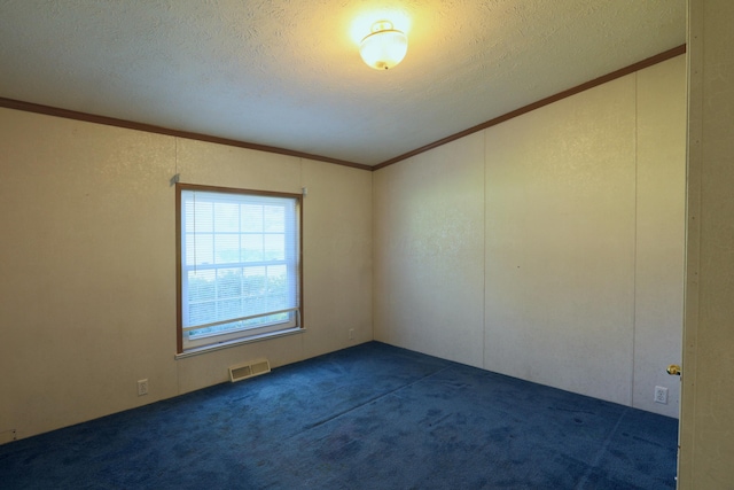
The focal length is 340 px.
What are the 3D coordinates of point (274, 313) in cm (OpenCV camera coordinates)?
(-106, 79, 397)

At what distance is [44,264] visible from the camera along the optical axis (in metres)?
2.60

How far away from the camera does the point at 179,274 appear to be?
3.23m

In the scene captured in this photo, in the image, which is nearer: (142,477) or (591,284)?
(142,477)

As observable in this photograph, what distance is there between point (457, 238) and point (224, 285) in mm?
2638

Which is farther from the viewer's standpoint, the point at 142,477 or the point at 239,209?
the point at 239,209

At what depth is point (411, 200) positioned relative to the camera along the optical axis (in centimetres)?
455

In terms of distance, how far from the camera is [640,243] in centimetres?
284

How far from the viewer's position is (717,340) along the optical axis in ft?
2.97

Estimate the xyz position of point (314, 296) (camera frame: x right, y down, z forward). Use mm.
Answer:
(-657, 649, 4328)

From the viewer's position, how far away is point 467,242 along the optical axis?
3.96m

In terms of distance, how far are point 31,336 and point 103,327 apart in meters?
0.43

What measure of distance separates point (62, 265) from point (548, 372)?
4338 mm

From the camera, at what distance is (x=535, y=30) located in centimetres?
225

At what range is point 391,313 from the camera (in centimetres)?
482

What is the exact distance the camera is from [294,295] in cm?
417

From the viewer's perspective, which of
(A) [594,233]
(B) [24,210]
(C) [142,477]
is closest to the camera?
(C) [142,477]

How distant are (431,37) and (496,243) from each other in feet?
7.31

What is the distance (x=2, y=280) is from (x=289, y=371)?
250 centimetres

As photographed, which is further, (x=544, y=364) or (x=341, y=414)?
(x=544, y=364)

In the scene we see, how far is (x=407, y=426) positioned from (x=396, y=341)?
210 centimetres

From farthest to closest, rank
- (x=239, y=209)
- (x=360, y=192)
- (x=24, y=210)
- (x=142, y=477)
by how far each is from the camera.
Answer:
(x=360, y=192)
(x=239, y=209)
(x=24, y=210)
(x=142, y=477)

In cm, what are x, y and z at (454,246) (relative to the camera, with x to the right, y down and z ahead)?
(104, 1, 408)
